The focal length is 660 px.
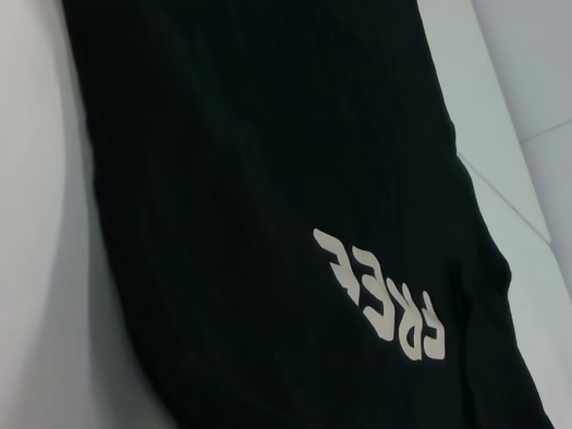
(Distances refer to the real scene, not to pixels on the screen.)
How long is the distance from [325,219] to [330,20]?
0.637ft

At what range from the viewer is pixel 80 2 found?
9.87 inches

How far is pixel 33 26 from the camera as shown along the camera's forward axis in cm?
23.1

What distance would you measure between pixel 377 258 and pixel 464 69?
57.0 centimetres

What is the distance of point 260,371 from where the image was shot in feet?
0.821

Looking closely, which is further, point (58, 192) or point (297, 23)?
point (297, 23)

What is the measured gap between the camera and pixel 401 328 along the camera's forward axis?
39.4 centimetres

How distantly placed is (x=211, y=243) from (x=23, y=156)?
0.076 meters

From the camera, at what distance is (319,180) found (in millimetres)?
381

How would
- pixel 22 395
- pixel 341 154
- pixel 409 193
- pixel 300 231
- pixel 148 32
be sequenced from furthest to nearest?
pixel 409 193 > pixel 341 154 > pixel 300 231 > pixel 148 32 > pixel 22 395

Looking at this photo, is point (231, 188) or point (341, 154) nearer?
point (231, 188)

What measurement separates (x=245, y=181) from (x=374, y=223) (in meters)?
0.169

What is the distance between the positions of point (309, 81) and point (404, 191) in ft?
0.408

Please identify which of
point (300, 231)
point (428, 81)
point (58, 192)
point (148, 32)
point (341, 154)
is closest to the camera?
point (58, 192)

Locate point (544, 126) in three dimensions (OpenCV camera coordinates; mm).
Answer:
(394, -134, 1046)

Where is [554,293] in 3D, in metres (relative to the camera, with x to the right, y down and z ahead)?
(0.338, 0.100, 0.857)

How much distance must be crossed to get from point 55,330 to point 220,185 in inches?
3.71

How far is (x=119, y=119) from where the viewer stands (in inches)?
9.36

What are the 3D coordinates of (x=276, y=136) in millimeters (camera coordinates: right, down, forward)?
(-5, -42, 354)

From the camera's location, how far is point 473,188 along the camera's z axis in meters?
0.650

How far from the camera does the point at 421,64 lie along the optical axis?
26.62 inches

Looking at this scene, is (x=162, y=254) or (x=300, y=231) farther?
(x=300, y=231)

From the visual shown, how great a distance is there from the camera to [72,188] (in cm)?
21.7
